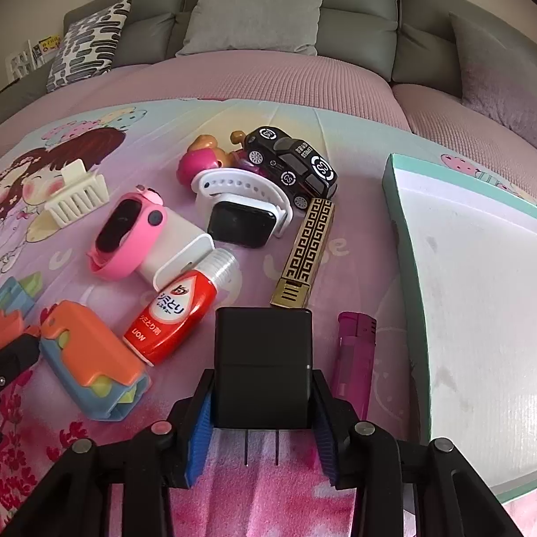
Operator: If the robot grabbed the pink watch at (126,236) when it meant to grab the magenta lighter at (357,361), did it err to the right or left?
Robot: left
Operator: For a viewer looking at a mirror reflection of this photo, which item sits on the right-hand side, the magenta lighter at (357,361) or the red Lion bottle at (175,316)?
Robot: the red Lion bottle
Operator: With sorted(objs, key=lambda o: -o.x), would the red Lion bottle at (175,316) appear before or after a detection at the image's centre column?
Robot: after
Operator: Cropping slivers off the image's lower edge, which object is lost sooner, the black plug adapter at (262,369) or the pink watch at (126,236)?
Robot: the black plug adapter
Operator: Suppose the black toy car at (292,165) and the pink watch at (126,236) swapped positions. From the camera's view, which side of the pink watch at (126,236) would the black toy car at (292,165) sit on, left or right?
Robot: left
